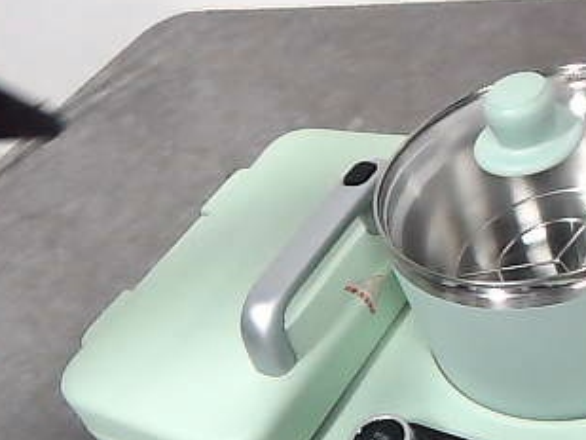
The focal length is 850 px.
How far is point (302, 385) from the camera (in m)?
0.43
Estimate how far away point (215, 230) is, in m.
0.56
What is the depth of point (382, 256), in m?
0.48
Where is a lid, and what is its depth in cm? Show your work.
Location: (556, 181)
Opposite edges: (513, 74), (585, 288)
Apparent size = √((585 - 513)² + (288 - 74)²) = 226 px
Actual size ≈ 9.9 cm
Depth = focal length · actual size / apparent size = 850 · 9.9 / 226 = 37.2 cm
